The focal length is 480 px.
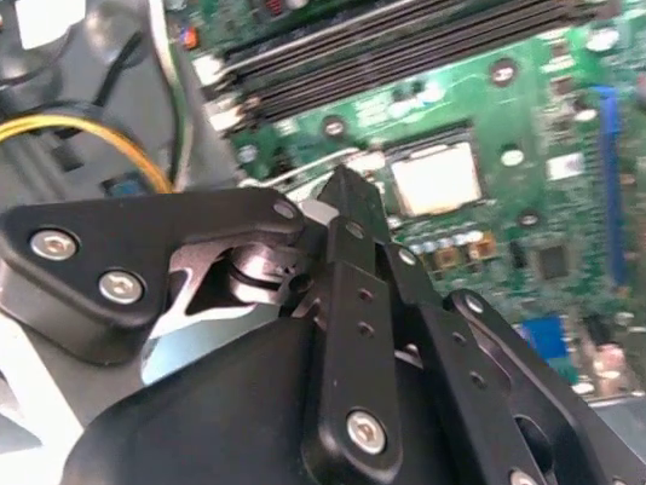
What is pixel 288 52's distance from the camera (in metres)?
0.195

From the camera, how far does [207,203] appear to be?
0.103 metres

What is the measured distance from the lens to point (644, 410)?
23.5 centimetres

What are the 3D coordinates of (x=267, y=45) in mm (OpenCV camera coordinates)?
(-21, -77, 183)

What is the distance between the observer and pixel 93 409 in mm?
67

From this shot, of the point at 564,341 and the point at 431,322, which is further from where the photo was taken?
the point at 564,341

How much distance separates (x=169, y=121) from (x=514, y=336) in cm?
19.0

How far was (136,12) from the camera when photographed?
0.208 m

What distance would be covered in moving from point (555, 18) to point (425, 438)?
170mm

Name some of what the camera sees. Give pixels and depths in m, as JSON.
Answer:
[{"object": "motherboard", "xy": [535, 123], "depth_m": 0.210}, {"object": "cpu", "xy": [436, 177], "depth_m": 0.221}]

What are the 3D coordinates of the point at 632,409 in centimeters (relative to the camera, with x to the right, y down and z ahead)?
(15.1, 8.2, 23.7)

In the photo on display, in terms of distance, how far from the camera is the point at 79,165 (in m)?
0.252

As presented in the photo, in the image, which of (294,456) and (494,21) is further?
(494,21)

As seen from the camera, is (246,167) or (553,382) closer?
(553,382)

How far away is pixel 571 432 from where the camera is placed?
9.4cm

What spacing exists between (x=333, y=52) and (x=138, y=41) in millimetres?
89

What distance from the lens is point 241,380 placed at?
0.072m
